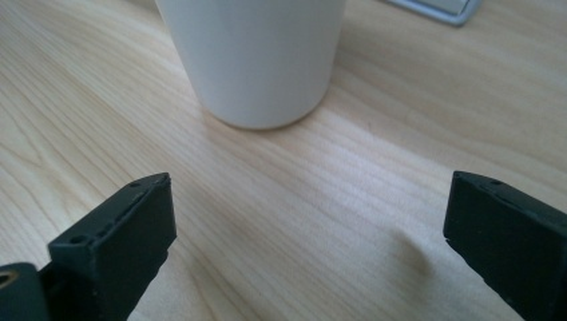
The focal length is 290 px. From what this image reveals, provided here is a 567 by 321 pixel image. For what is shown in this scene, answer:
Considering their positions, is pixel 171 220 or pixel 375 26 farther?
pixel 375 26

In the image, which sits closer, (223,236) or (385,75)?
(223,236)

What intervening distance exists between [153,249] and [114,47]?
137 mm

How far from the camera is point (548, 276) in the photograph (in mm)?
58

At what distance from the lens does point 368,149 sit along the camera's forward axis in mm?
128

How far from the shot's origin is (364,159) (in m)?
0.13

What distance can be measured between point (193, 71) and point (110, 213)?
0.06m

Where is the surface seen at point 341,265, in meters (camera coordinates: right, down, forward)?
(0.021, 0.038, 0.105)

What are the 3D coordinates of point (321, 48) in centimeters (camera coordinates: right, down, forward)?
(1.4, -4.0, 10.5)

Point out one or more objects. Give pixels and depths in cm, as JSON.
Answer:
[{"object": "white cup wall", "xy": [258, 60], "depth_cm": 9.8}]

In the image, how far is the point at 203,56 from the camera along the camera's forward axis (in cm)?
8.8

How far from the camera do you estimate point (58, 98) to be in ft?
0.47

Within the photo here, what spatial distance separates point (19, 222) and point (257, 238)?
9.3 cm

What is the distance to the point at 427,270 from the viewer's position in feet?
0.34

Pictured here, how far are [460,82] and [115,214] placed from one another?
162mm

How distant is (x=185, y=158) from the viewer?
4.98 inches

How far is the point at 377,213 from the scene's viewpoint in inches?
4.49

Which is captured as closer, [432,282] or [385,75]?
[432,282]
